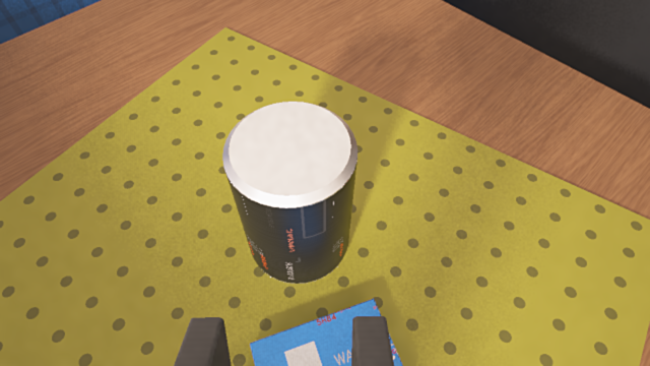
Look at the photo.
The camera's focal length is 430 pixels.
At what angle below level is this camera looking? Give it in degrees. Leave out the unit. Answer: 55
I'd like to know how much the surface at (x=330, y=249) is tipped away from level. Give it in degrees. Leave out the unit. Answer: 90
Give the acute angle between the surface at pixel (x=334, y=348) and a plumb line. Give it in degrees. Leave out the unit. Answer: 90
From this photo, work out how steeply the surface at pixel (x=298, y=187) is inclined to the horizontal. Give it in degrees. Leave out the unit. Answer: 0
